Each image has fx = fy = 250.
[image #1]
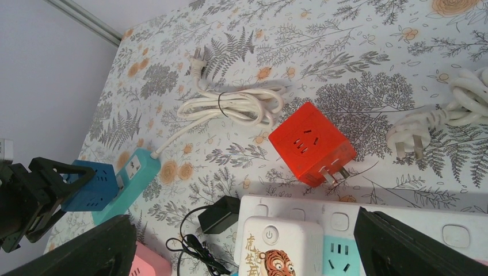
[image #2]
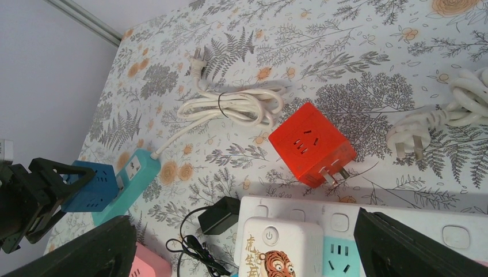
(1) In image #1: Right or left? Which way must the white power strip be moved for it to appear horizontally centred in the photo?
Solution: left
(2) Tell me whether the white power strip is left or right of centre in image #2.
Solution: right
